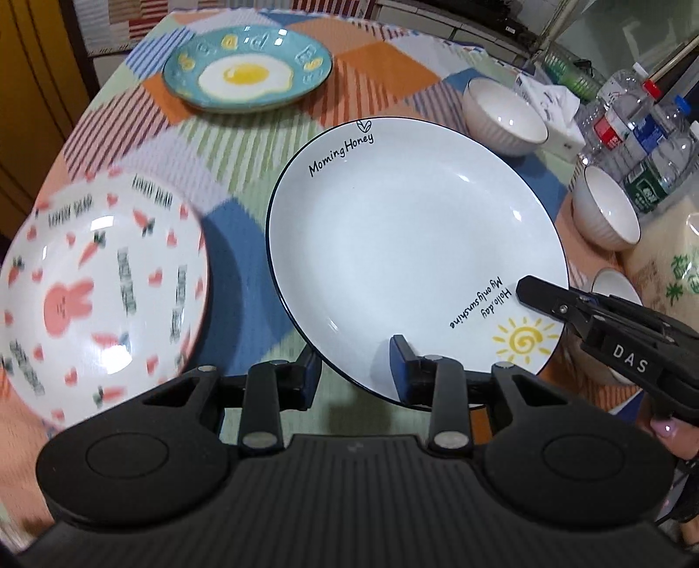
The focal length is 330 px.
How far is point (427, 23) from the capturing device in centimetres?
98.5

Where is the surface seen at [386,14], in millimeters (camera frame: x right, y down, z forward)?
(143, -1062, 953)

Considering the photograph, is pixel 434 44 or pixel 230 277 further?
pixel 434 44

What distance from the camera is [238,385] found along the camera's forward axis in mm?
93

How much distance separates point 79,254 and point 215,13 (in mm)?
486

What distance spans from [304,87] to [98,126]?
0.248 meters

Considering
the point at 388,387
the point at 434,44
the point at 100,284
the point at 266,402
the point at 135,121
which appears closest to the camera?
the point at 266,402

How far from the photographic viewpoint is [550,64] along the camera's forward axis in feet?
1.380

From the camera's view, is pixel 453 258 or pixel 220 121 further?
pixel 220 121

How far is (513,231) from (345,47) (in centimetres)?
38.5

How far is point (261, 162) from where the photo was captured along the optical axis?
0.911 feet

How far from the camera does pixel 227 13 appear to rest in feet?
1.275

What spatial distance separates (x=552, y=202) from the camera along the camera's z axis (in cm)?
35.5

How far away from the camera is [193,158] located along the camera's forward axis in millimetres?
263

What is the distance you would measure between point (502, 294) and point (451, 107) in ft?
1.020

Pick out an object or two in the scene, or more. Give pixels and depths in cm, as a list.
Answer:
- big white plate (405, 244): 20.3 cm
- egg plate (246, 73): 31.5 cm
- patchwork tablecloth (245, 144): 28.2 cm
- bunny plate (95, 287): 19.3 cm

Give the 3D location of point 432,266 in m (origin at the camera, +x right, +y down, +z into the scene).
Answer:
(0.052, -0.011, 0.202)

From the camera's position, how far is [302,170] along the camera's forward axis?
0.608 ft
